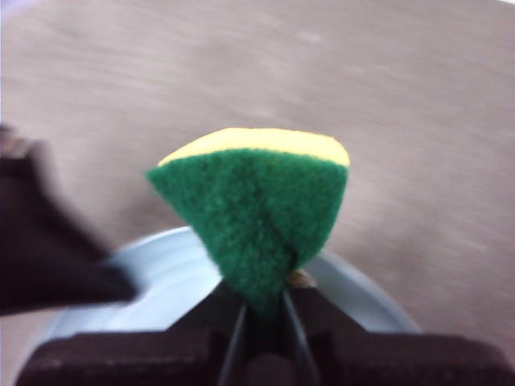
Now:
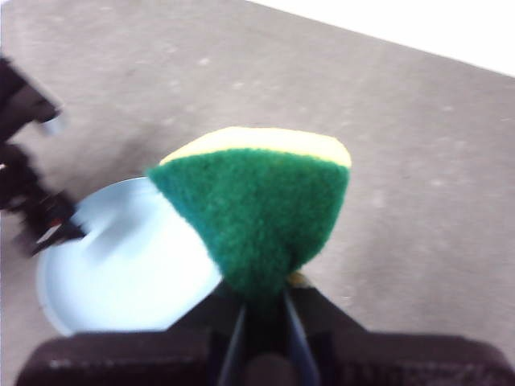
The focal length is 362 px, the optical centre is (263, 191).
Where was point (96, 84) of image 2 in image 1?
[183, 57]
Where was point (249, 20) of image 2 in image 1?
out of view
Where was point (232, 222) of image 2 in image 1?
moved
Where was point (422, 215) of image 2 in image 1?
out of view
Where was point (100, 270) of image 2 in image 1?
[165, 308]
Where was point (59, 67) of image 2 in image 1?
[143, 35]
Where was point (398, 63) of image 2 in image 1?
out of view
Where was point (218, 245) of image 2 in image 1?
moved
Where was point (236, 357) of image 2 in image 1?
on the gripper
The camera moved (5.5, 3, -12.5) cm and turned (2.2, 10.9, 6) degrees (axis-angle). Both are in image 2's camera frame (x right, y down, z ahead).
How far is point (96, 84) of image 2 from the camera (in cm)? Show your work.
Same point in image 1: (183, 57)
Lens distortion: small
With the camera's turn undone = (183, 57) rotated by (-2.2, -10.9, -6) degrees = (94, 77)
Shift in y = 77 - 84 = -7 px, too small to triangulate
Depth by eye ~ 56.2 cm
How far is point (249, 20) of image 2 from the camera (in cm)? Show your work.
Same point in image 1: out of view, so can't triangulate
Depth by eye ~ 66.8 cm
